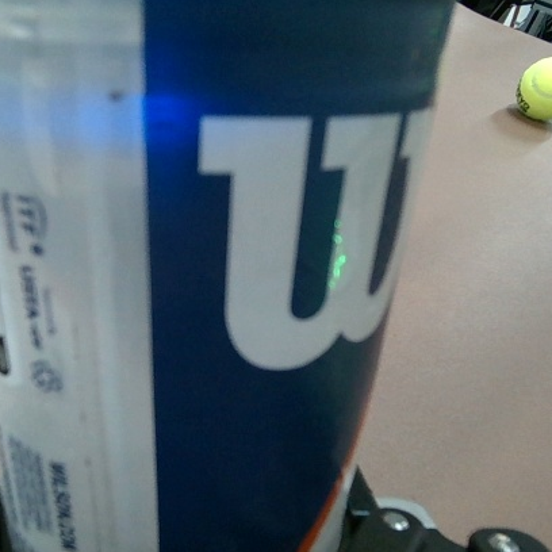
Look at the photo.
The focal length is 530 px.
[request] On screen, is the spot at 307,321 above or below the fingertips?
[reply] above
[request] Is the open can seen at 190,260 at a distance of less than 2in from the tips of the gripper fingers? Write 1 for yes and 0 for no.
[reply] 0
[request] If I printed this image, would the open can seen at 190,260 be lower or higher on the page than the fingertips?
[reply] higher
